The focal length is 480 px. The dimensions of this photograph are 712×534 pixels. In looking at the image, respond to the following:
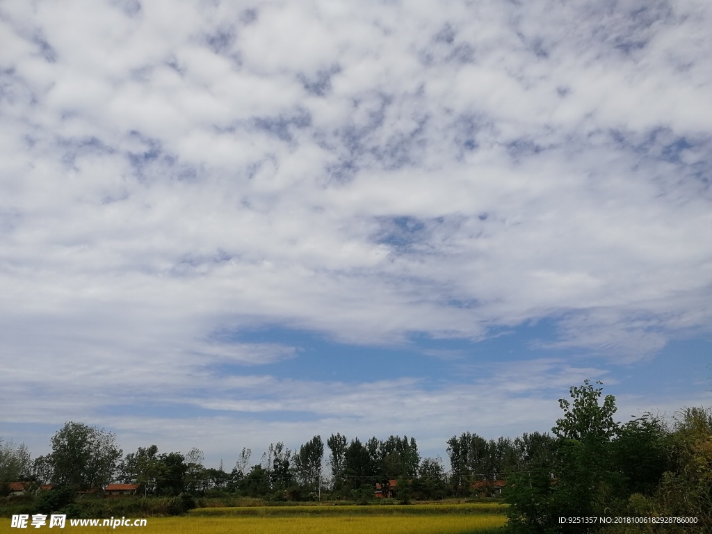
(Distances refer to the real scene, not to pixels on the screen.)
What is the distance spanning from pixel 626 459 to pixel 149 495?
59.9m

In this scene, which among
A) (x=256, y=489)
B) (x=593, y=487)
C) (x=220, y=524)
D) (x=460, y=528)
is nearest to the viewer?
(x=593, y=487)

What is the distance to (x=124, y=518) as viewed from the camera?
123 ft

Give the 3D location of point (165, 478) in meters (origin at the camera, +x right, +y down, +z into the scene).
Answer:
(-25.51, 28.21, 64.06)

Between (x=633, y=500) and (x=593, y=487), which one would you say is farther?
(x=593, y=487)

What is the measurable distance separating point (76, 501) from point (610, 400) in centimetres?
4359

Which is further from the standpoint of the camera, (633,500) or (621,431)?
(621,431)

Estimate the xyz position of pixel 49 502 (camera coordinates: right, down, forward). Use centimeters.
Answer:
(-2490, 1914, 3897)

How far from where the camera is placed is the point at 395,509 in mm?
42906

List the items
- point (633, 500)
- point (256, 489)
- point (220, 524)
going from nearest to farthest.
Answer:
point (633, 500) < point (220, 524) < point (256, 489)

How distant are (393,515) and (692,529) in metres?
31.1

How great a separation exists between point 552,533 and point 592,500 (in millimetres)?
1904

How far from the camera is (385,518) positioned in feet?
118

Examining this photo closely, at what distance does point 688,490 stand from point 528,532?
585 centimetres

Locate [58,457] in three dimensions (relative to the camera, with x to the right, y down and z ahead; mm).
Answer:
(-48221, 30963, 77750)

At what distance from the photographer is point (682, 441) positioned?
1611 centimetres

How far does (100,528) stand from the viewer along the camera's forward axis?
2970 centimetres

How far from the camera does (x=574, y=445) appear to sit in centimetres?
2138

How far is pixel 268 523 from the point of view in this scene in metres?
31.8

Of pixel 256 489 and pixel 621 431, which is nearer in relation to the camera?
pixel 621 431

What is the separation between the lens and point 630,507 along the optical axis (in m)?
15.1

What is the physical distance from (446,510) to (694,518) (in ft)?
106

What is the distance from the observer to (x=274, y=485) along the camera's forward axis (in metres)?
74.4
